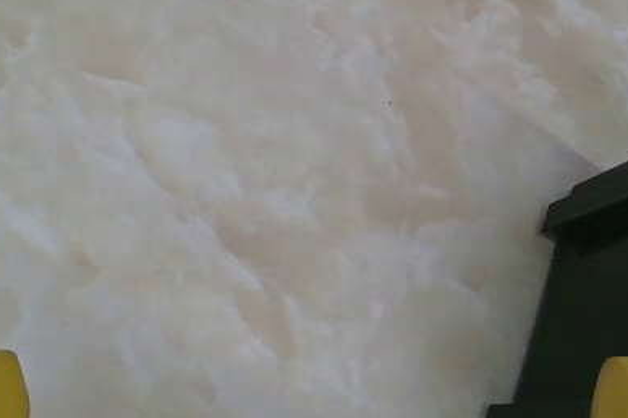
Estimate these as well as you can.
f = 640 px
- gripper approach offset of the black plastic bin @ <615, 279>: 11 cm.
- sideways move to the black plastic bin @ <615, 279>: Right by 11 cm.
